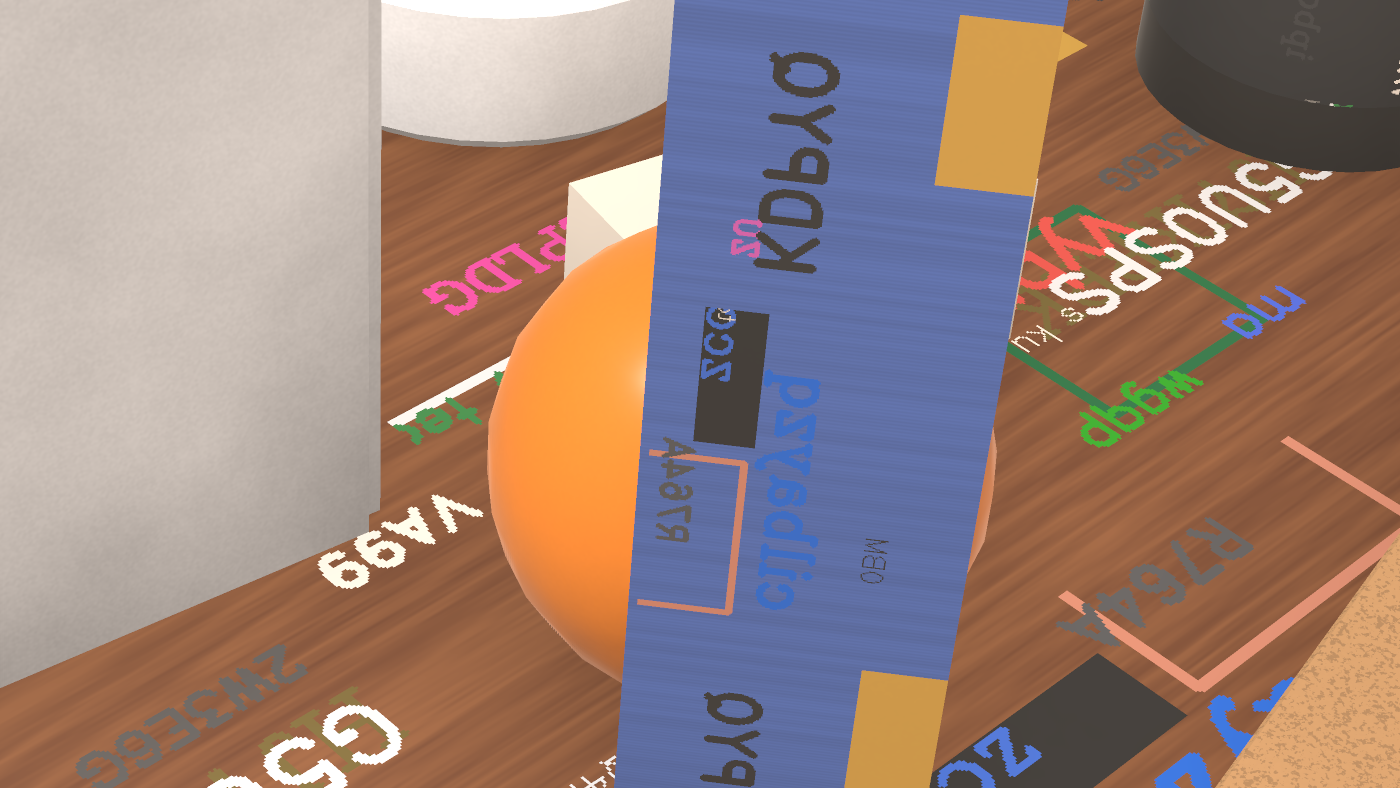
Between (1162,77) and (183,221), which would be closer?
(183,221)

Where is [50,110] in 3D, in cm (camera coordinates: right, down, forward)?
(-8.5, -3.7, 38.0)

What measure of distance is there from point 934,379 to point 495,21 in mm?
233

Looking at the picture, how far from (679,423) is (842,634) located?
0.036 m

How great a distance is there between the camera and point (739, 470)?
0.325 m

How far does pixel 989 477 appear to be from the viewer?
422 millimetres

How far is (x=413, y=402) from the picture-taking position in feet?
1.615

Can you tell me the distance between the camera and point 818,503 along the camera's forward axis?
0.327 metres

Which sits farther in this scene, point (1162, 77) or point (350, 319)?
point (1162, 77)

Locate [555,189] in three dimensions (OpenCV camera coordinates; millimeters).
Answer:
(-27, -38, 542)

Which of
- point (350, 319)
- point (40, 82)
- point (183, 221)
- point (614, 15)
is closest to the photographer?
point (40, 82)

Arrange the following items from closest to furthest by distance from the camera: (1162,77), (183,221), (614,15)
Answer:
(183,221) → (614,15) → (1162,77)

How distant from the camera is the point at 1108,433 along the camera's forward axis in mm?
499

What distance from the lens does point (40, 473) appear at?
415mm

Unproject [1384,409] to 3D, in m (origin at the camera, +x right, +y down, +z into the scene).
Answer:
(0.119, 0.003, 0.510)

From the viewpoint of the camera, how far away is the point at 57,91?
1.245 ft

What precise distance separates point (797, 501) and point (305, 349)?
0.129m

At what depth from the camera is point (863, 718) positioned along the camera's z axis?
34.8 cm

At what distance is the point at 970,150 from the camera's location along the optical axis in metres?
0.296

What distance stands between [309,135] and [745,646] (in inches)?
4.44

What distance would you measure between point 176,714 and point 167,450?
3.9cm

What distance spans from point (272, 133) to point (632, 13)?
5.70 inches
